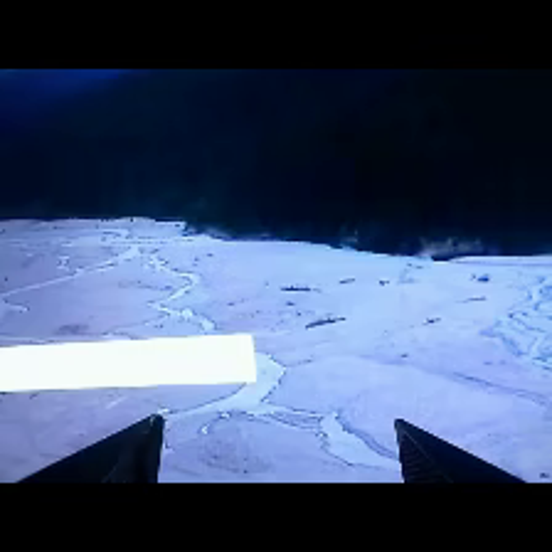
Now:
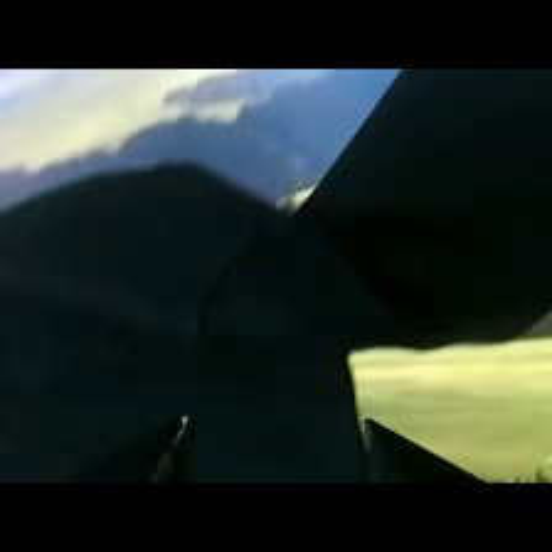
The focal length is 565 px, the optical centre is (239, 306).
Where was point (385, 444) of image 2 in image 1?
on the gripper
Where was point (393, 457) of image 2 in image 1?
on the gripper
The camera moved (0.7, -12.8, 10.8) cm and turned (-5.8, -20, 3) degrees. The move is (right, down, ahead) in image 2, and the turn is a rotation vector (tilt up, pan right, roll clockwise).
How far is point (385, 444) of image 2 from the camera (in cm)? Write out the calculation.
In image 1: it moves with the camera, so can't triangulate
Depth by eye ≈ 17.3 cm
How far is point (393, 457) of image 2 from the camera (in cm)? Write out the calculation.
In image 1: it moves with the camera, so can't triangulate
Depth by eye ≈ 16.5 cm
